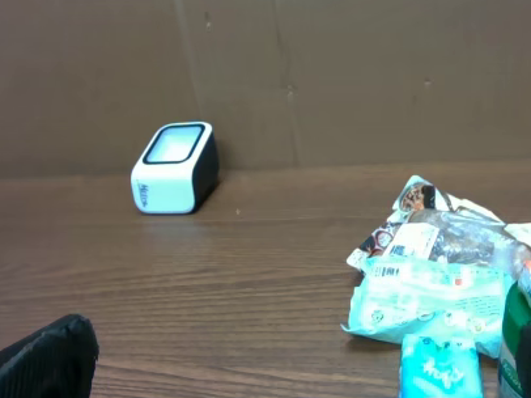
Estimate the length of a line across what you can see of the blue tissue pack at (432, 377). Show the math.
True size ~ 4.8 cm
Endpoints: (400, 377), (480, 377)
Size in pixels = 480 - 400 = 80 px
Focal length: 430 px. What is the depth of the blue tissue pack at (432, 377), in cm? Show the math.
Distance from the camera = focal length * true size / size in pixels = 430 * 4.8 / 80 = 25.8 cm
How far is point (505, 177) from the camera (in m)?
0.54
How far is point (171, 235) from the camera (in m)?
0.52
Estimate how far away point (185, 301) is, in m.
0.40
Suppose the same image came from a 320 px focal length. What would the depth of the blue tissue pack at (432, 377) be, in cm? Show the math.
Distance from the camera = focal length * true size / size in pixels = 320 * 4.8 / 80 = 19.2 cm
